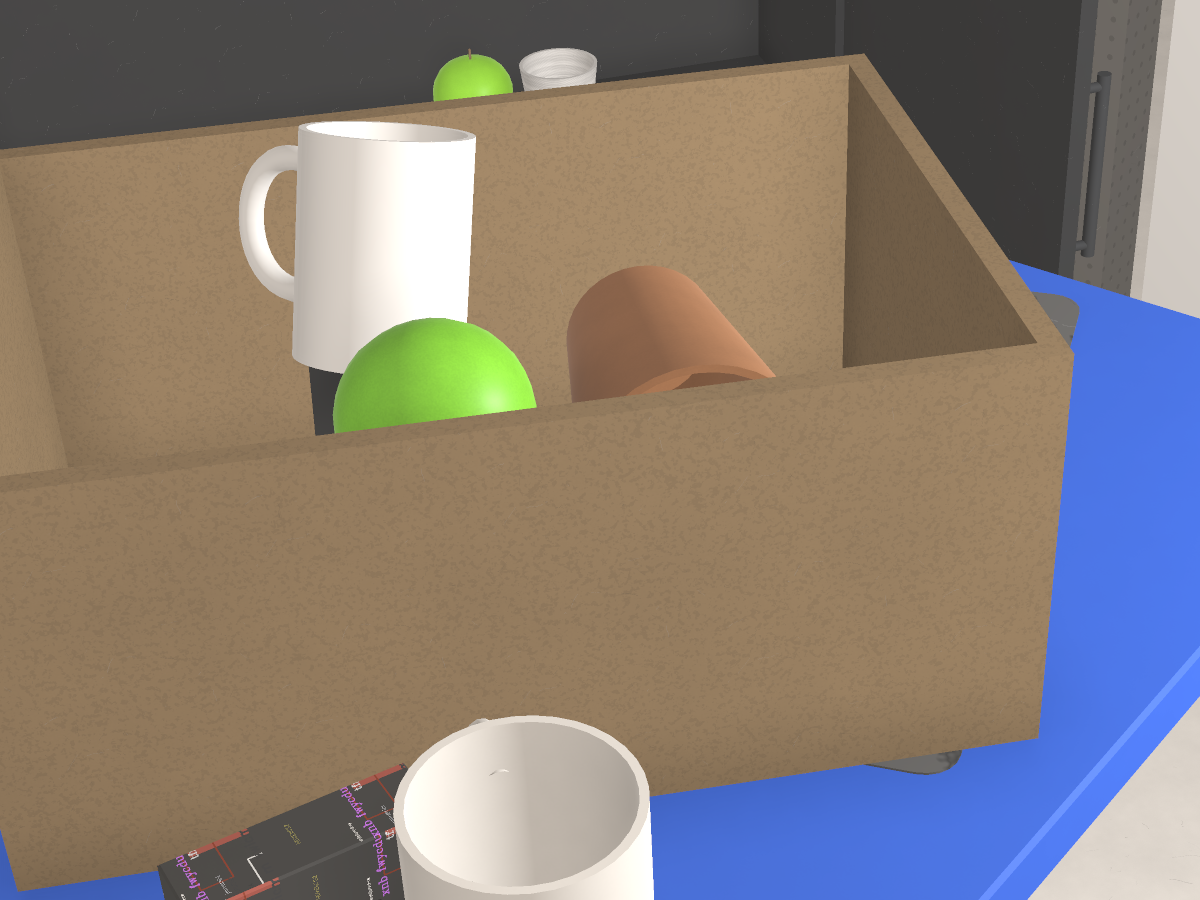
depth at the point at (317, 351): 793 millimetres
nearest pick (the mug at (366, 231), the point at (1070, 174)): the mug at (366, 231)
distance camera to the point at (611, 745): 628 millimetres
